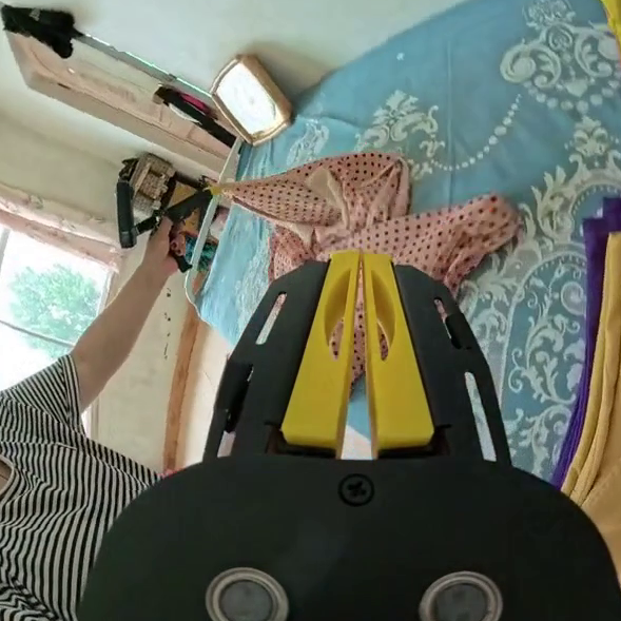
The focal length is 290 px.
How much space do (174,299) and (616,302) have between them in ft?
13.510

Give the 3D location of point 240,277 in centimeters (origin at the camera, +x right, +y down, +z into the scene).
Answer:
(-27.4, -12.3, 114.4)

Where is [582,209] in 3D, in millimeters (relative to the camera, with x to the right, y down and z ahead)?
(352, -120, 261)

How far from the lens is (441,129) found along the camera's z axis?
48.3 centimetres

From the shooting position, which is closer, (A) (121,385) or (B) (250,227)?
(B) (250,227)

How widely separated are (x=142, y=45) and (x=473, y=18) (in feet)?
5.034

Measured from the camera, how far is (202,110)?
4.642 feet

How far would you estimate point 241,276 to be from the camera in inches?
44.79

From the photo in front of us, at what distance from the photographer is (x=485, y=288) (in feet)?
1.225

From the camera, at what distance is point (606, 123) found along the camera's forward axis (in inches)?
8.59

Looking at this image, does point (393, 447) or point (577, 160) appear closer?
point (393, 447)

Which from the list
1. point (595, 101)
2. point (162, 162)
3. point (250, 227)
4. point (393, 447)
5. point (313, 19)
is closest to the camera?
point (393, 447)

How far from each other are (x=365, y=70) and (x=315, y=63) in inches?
12.38

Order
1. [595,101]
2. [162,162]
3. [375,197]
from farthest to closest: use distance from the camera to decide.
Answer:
[162,162], [375,197], [595,101]

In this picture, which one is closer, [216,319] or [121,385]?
[216,319]

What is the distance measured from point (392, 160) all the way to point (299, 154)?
54.4cm

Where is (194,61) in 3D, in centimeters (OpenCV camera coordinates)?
(-63.2, -117.7, 107.4)

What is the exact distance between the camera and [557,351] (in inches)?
10.83

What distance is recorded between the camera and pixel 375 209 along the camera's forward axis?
54.2 cm

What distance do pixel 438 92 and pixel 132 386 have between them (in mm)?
4381

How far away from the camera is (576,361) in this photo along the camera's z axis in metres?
0.254

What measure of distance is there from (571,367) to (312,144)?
0.986 metres

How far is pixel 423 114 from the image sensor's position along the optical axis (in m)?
0.530
